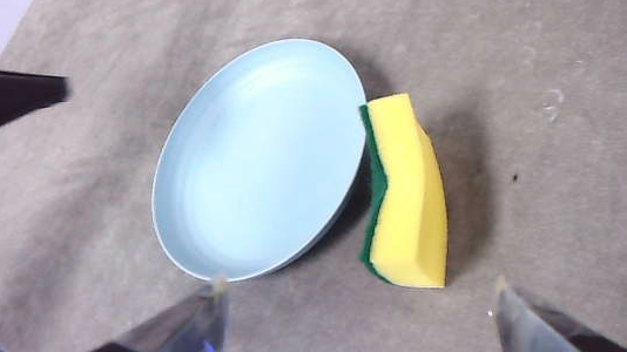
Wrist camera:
**If the sponge and the plate @ <258, 162> were each laid flat in a case, which would need the shorter case, the plate @ <258, 162> or the sponge? Return JSON.**
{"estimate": "the sponge"}

**Set down on a tray, which would leave less free space on it, the sponge or the plate @ <258, 162>? Return JSON.**
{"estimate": "the plate"}

